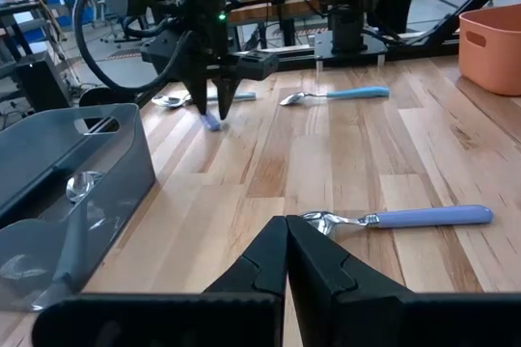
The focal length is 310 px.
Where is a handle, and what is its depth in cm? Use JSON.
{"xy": [473, 213], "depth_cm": 23.4}
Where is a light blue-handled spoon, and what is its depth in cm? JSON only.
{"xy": [368, 92], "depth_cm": 44.3}
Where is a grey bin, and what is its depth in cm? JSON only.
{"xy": [31, 240], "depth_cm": 19.6}
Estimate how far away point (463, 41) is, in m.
0.430
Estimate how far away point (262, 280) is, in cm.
6.2
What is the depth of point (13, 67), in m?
2.986
